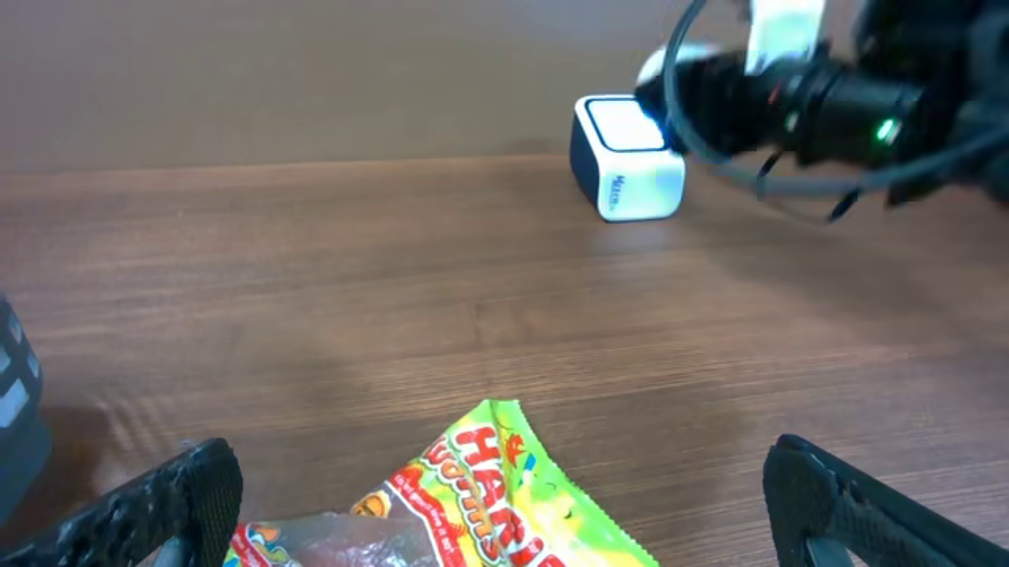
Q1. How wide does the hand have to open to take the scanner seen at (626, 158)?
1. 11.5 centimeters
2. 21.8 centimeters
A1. 1

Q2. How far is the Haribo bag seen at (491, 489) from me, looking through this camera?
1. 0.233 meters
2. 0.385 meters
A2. 1

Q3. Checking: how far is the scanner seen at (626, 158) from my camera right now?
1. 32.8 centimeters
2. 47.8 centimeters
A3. 2

